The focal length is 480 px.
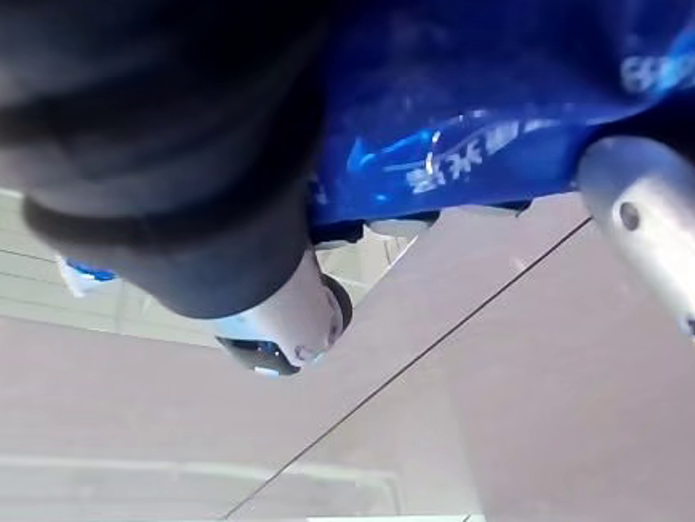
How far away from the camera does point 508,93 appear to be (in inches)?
3.22

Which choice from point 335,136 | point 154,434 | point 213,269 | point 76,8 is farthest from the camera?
point 154,434

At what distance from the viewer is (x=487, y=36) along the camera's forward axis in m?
0.079

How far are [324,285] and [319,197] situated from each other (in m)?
0.022

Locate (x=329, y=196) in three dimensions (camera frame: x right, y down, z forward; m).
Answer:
(-0.004, -0.014, 0.106)

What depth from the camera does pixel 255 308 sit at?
0.084m

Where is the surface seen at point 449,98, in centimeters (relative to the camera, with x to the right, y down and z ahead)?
(1.7, -2.8, 8.3)

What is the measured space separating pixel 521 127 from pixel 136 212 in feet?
0.208

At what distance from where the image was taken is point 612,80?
7.8cm

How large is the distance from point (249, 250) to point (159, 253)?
1.3 cm

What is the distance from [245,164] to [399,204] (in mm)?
63

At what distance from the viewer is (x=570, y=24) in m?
0.076

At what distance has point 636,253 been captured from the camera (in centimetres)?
8.0

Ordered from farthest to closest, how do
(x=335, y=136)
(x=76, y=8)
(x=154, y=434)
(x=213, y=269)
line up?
(x=154, y=434) > (x=335, y=136) > (x=213, y=269) > (x=76, y=8)

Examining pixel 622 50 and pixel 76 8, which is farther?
pixel 622 50

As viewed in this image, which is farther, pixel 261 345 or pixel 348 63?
pixel 261 345

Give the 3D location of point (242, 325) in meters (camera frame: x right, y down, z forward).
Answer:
(-0.019, 0.012, 0.086)

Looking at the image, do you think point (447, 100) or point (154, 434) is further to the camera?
point (154, 434)

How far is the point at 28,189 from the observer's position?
62 millimetres

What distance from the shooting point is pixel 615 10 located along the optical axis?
74 millimetres

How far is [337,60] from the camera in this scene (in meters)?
0.080

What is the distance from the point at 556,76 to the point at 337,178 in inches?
1.81

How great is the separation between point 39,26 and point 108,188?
19mm
